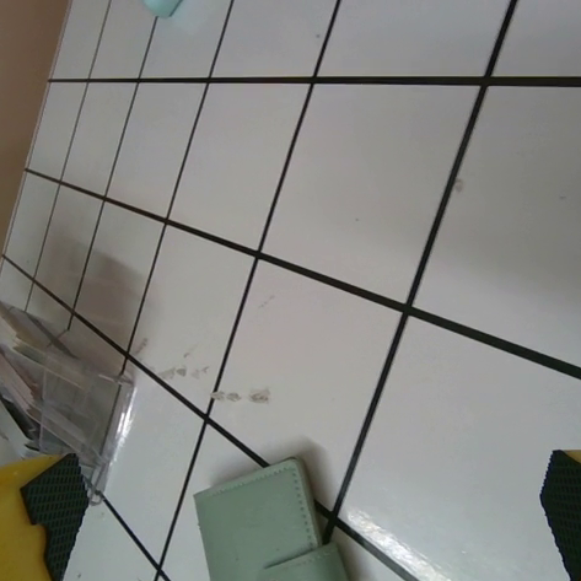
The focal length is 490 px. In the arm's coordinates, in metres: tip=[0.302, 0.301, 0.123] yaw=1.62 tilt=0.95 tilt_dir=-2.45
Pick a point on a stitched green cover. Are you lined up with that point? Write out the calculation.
Stitched green cover: at (257, 521)
Going straight down, the gripper lands at: (506, 449)
Gap right in the image ≈ -0.116 m
Gap up in the image ≈ -0.035 m
Image right, in the arm's axes = (cos(yaw), sin(yaw)) = (cos(1.62), sin(1.62)) = (-0.049, 0.999)
Image up, in the arm's axes = (-sin(yaw), cos(yaw)) = (-0.999, -0.049)
Move = gap right × image right + gap up × image up = -0.116 × (-0.049, 0.999) + (-0.035) × (-0.999, -0.049) = (0.041, -0.114) m
Goal = tip + move = (0.302, 0.301) + (0.041, -0.114) = (0.343, 0.187) m
Length of the move = √(0.041² + (-0.114)²) = 0.121 m
Lined up (within 0.02 m)? 0.121 ≥ 0.02, so no
